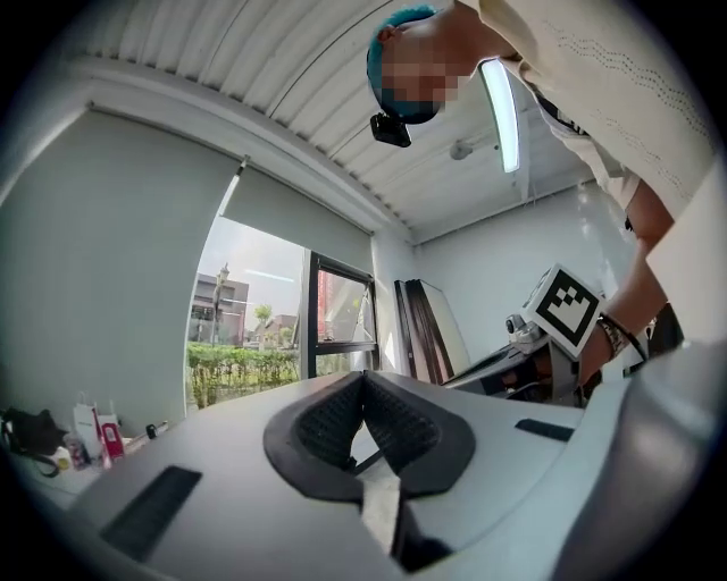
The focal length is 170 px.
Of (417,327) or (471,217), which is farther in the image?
(471,217)

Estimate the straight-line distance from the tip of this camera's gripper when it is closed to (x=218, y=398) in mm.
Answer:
1344

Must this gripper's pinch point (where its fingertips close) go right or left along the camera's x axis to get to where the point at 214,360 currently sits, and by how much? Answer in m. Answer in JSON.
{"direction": "left", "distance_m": 0.967}

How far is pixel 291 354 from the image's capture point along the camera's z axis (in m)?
1.289

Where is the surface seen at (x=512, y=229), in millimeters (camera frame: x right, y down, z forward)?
(2322, -923, 2095)

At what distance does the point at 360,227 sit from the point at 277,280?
1427 mm

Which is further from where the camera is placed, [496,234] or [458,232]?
[458,232]

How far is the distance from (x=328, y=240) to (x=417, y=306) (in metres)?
1.283

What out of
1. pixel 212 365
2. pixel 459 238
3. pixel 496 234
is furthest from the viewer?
pixel 459 238

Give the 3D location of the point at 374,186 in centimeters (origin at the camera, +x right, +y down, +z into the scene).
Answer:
(14.3, -136.6, 208.4)

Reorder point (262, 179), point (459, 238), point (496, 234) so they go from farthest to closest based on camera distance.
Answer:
point (459, 238) → point (496, 234) → point (262, 179)

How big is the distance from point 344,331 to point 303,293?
623 mm

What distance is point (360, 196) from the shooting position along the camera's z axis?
1.961m

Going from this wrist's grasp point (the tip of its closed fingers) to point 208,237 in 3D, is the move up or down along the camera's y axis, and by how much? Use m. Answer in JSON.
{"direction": "up", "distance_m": 0.410}

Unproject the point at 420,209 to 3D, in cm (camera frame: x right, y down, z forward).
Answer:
(92.1, -128.4, 254.0)

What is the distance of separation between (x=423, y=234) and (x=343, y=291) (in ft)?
6.581

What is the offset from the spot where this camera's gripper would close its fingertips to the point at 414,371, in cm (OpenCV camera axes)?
(55.3, 86.9, 164.8)

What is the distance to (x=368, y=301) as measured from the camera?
7.267ft

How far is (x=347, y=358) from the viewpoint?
1.789 m

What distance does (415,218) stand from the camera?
2748 mm

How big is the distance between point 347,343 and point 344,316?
0.302m

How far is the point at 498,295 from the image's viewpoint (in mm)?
2132

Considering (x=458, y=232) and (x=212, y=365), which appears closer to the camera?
(x=212, y=365)

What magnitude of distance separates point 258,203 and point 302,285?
32.01 inches

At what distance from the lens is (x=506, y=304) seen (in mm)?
2038

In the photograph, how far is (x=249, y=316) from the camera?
110.2 centimetres

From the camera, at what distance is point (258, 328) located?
1.138 m
